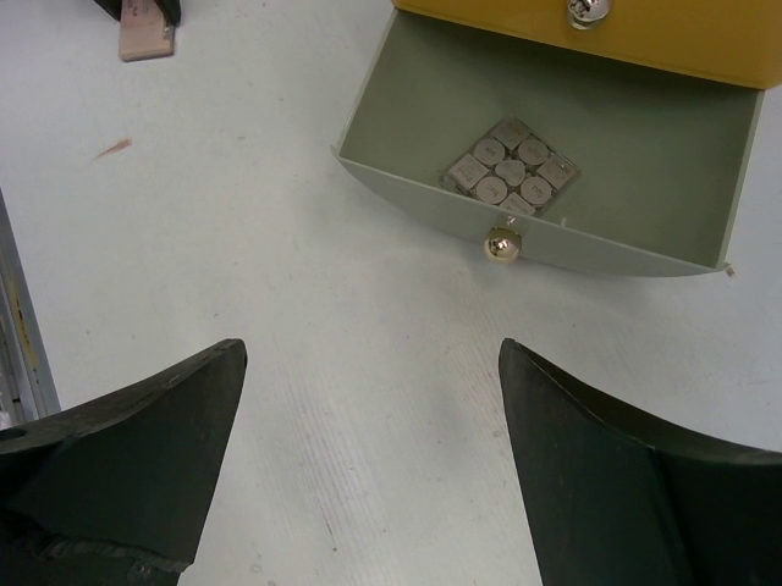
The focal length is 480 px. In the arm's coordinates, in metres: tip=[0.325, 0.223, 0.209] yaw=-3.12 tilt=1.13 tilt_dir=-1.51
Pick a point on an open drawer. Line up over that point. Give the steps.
Open drawer: at (414, 202)
Where the gripper would land: (400, 390)
Offset right in the picture: about 0.011 m
Offset up in the picture: about 0.109 m
Picture right, in the arm's axes = (cos(yaw), sin(yaw)) = (cos(-3.12), sin(-3.12)) = (-1.000, -0.022)
Picture up, in the arm's axes = (-sin(yaw), cos(yaw)) = (0.022, -1.000)
Move = offset right * picture right + offset up * picture up = 0.011 * (-1.000, -0.022) + 0.109 * (0.022, -1.000) = (-0.009, -0.109) m
Goal = tip + move = (0.325, 0.223) + (-0.009, -0.109) = (0.316, 0.114) m
Distance to move = sqrt((-0.009)^2 + (-0.109)^2) = 0.109 m
Lined up already (within 0.02 m)? 0.109 >= 0.02, so no
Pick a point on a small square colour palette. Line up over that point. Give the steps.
Small square colour palette: at (513, 169)
Where the gripper would land: (400, 390)
Offset right in the picture: about 0.075 m
Offset up in the picture: about 0.138 m
Picture right, in the arm's axes = (cos(yaw), sin(yaw)) = (cos(-3.12), sin(-3.12)) = (-1.000, -0.022)
Picture up, in the arm's axes = (-sin(yaw), cos(yaw)) = (0.022, -1.000)
Move = offset right * picture right + offset up * picture up = 0.075 * (-1.000, -0.022) + 0.138 * (0.022, -1.000) = (-0.072, -0.140) m
Goal = tip + move = (0.325, 0.223) + (-0.072, -0.140) = (0.253, 0.083) m
Distance to move = sqrt((-0.072)^2 + (-0.140)^2) = 0.157 m
Lined up already (within 0.02 m)? 0.157 >= 0.02, so no
